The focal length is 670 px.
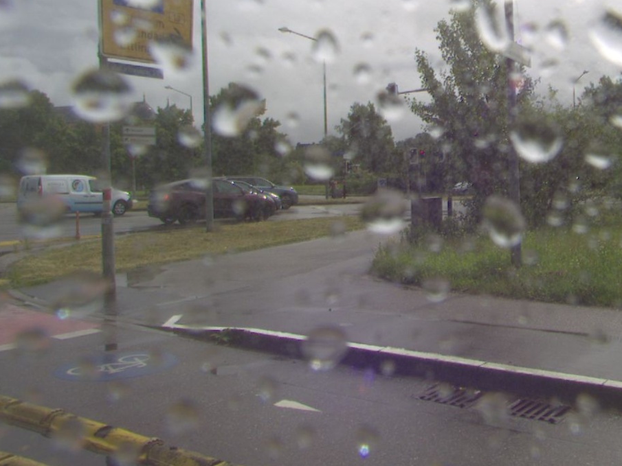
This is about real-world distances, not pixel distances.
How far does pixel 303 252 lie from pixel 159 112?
59.3 meters

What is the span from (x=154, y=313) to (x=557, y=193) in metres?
12.0

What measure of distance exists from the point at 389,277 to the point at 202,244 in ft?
26.8

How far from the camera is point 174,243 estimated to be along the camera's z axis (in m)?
17.4

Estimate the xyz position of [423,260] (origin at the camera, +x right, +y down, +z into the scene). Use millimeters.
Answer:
(1636, 392, 9797)

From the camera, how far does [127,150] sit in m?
46.3

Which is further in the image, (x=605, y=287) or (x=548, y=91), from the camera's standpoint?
(x=548, y=91)

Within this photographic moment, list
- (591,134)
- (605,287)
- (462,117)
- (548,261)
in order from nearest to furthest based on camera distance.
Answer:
(605,287), (548,261), (462,117), (591,134)

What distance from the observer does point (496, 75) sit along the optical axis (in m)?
15.9

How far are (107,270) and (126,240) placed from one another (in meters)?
4.84

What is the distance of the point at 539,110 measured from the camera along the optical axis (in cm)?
1708

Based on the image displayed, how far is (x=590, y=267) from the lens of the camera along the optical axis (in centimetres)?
818

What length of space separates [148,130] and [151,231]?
2849 centimetres

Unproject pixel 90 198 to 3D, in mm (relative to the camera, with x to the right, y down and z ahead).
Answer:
(-9415, -1511, 31776)

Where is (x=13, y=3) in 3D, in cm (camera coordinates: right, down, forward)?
(-198, -151, 496)

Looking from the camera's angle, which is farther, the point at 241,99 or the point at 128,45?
the point at 241,99

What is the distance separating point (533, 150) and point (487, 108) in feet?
5.05

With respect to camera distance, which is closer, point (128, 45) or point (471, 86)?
point (128, 45)

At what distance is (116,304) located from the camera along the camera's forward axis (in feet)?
31.0

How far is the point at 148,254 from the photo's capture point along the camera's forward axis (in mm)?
15020

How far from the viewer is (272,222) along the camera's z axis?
2346 centimetres

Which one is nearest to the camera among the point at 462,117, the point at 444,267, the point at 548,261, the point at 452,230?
the point at 548,261

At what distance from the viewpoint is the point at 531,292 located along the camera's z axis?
7.70 meters
